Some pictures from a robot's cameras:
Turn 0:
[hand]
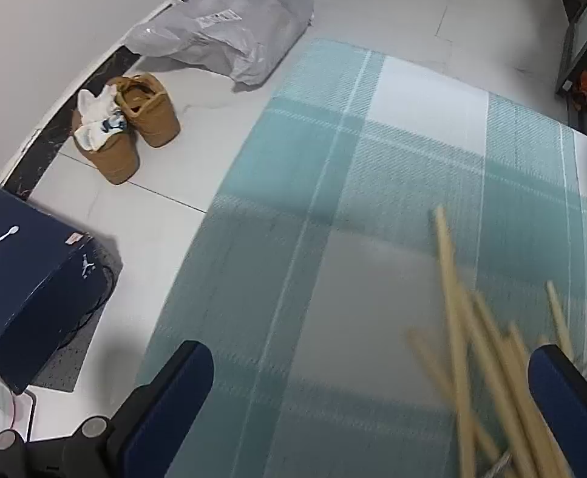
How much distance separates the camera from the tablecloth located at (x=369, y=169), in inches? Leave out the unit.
7.5

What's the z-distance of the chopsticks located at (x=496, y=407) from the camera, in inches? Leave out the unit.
5.4

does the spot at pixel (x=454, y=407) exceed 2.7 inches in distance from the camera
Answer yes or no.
Yes

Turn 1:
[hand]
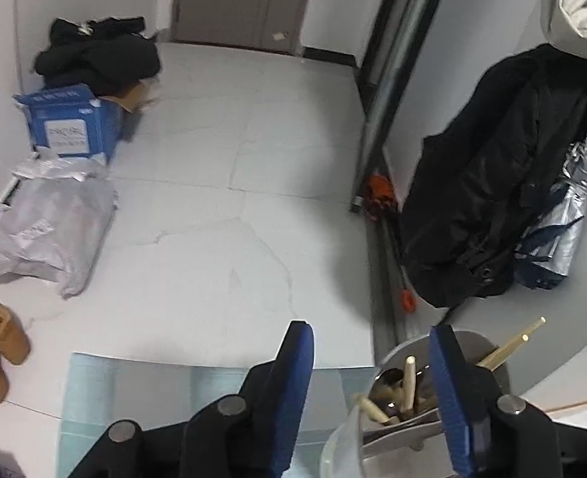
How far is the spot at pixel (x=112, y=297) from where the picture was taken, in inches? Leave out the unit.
33.3

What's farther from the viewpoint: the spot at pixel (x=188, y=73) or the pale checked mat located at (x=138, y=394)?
spot at pixel (x=188, y=73)

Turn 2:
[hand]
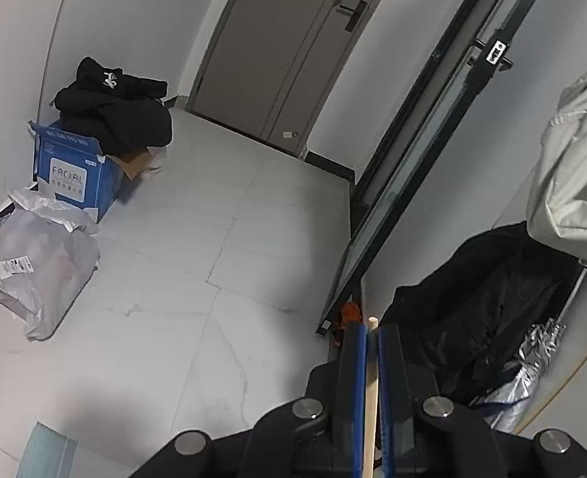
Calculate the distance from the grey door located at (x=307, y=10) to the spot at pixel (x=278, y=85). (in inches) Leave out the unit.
20.2

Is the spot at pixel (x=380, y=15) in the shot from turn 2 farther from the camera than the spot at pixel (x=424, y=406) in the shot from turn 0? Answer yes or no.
Yes

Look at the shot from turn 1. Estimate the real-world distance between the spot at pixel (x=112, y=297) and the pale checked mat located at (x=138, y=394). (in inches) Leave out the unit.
24.4

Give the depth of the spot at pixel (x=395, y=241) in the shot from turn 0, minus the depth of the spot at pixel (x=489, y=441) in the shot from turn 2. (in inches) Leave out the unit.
4.5

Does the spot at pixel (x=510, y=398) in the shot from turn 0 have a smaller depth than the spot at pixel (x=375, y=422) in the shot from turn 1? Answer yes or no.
Yes

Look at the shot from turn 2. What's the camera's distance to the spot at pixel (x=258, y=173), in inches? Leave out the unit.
79.7

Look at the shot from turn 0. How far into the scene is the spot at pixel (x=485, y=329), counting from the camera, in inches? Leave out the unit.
6.1

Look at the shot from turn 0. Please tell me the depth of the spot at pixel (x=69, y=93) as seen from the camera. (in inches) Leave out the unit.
27.9

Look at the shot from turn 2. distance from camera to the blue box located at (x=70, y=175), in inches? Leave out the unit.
42.5

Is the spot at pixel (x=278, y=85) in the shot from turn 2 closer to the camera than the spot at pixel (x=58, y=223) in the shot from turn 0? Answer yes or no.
No

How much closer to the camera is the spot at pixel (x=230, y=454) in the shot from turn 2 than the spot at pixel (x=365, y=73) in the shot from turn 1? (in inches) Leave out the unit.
75.8

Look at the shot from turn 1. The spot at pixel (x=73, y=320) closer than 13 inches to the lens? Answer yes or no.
No

